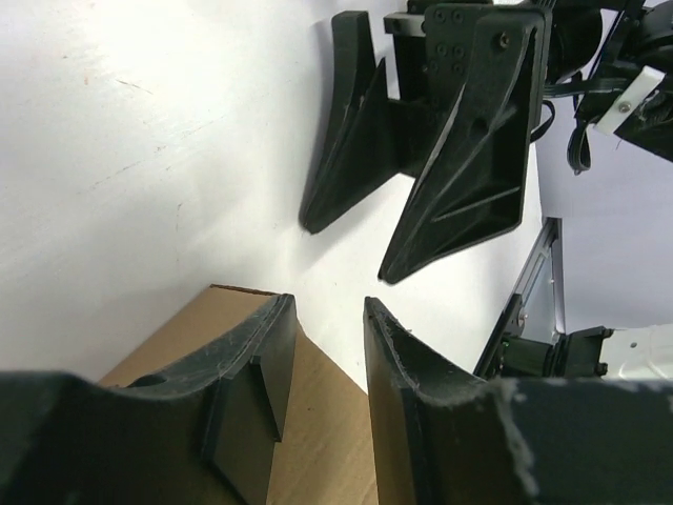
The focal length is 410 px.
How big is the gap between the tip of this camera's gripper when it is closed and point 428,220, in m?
0.07

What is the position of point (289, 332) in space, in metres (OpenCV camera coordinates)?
(-0.016, 0.025, 0.132)

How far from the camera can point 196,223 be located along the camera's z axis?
0.627ft

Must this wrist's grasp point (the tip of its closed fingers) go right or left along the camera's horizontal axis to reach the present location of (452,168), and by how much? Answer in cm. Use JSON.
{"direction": "right", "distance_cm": 5.5}

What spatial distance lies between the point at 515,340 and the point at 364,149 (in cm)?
41.0

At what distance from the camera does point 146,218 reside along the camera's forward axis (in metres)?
0.17

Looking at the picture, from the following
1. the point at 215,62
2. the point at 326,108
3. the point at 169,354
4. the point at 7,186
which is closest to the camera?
the point at 7,186

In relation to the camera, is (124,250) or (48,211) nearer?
(48,211)

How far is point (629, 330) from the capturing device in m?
0.45

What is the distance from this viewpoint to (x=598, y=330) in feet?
1.56

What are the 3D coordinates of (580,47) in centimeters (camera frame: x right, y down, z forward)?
(14.0, -12.2, 23.8)

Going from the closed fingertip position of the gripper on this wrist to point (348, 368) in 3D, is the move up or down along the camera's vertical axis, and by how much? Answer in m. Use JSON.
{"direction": "down", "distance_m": 0.064}

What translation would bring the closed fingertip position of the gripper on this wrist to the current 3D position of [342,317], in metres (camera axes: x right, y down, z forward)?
(0.005, 0.026, 0.135)

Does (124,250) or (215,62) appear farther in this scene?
(215,62)

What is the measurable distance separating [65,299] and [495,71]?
7.49 inches

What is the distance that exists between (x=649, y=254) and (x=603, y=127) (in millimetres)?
552

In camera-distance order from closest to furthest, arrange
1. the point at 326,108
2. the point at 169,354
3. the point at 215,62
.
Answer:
the point at 169,354, the point at 215,62, the point at 326,108

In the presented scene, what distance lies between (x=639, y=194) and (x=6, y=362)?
2.463ft

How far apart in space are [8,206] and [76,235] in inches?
0.87

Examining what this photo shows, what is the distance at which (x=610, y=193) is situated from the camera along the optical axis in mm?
637

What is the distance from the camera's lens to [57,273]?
0.15 m

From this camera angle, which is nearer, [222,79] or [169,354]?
[169,354]

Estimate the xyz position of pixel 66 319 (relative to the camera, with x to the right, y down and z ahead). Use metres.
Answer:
(-0.103, 0.023, 0.153)

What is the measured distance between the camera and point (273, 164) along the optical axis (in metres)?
0.22

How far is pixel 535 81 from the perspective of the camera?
17.4 cm

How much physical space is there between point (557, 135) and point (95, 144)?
65.6 centimetres

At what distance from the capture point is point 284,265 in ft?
0.78
